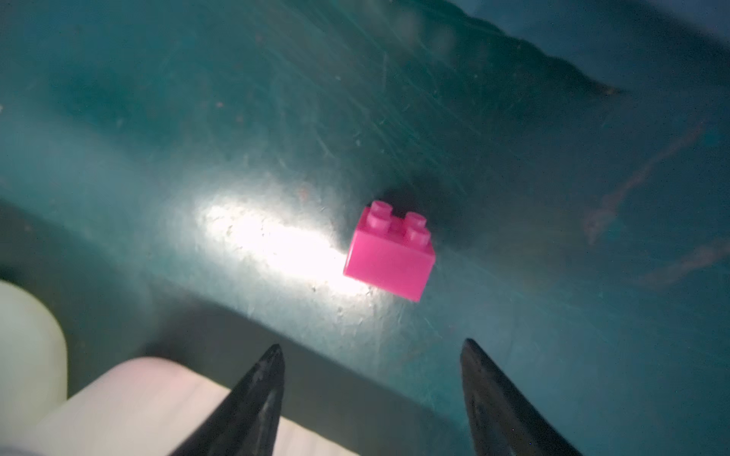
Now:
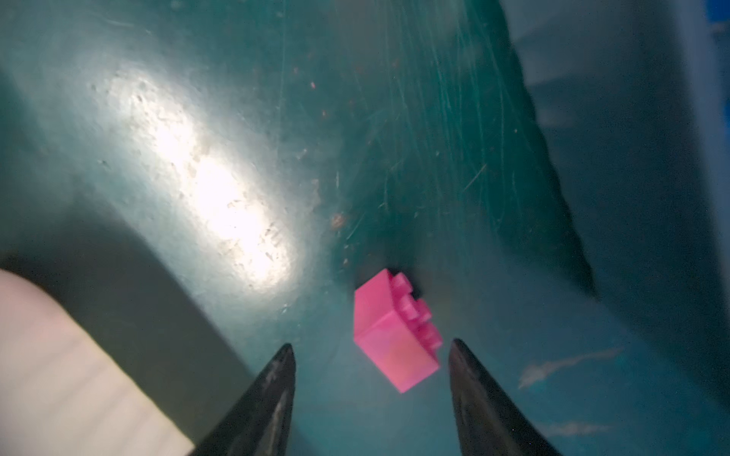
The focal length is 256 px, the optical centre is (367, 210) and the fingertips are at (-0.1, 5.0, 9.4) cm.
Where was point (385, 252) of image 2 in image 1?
[356, 193]
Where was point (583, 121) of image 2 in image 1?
out of view
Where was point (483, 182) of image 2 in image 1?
[395, 69]
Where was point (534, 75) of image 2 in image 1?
out of view
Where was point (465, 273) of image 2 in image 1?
[441, 163]
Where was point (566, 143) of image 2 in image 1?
out of view
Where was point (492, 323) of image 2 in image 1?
[508, 195]
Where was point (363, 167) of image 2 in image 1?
[291, 135]
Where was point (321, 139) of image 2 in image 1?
[250, 139]
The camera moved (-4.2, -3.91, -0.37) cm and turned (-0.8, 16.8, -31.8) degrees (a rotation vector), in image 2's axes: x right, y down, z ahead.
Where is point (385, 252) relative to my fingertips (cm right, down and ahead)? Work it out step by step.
Match in image 1: (356, 193)
Lens distortion: small
With the camera's turn undone = (356, 193) rotated by (0.8, -16.8, 31.8) degrees = (294, 164)
Parallax in x = 294 - 385 = -91 px
Pixels from centre = 294 - 367 = -73 px
Depth = (focal length * move right - pixels from centre * move ahead) / parallax = (256 * (-4.2) - (-73) * (-0.37)) / (-91) = (-1075.2 - 27.01) / (-91) = -1102.21 / (-91) = 12.1 cm
Right of the camera = (x - centre x) * depth / focal length = (385 - 367) * 12.1 / 256 = 0.9 cm
Down from the camera = (y - centre y) * depth / focal length = (252 - 210) * 12.1 / 256 = 2.0 cm
From the fingertips = (right, down, depth) - fingertips = (0.9, 2.0, 12.1) - (-0.1, 5.0, 9.4) = (1.0, -3.0, 2.7) cm
Would closing now pinch that exact spot? no
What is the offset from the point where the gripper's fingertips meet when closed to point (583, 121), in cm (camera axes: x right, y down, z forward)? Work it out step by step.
Match in image 1: out of view, so can't triangulate
Depth by eye ≈ 7.6 cm
Right of the camera ≈ 6.4 cm
Down from the camera ≈ -2.5 cm
From the fingertips = (right, down, depth) - fingertips = (6.4, -2.5, 7.6) - (-0.1, 5.0, 9.4) = (6.5, -7.5, -1.8) cm
Would closing now pinch that exact spot? no
